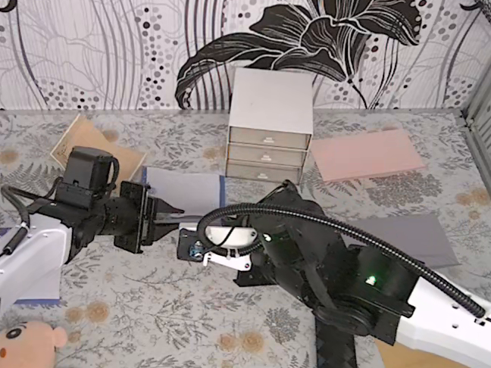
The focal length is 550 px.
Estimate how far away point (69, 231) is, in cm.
65.2
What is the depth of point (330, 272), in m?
0.55
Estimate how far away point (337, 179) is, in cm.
111.8
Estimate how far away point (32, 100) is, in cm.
124.3
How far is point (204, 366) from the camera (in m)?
0.88
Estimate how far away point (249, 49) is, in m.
1.16
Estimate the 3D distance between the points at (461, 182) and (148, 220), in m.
0.69
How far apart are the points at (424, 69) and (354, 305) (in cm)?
83.6
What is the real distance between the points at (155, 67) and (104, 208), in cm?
50.0
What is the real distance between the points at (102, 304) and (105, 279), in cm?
4.8
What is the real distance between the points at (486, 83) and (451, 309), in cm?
86.6
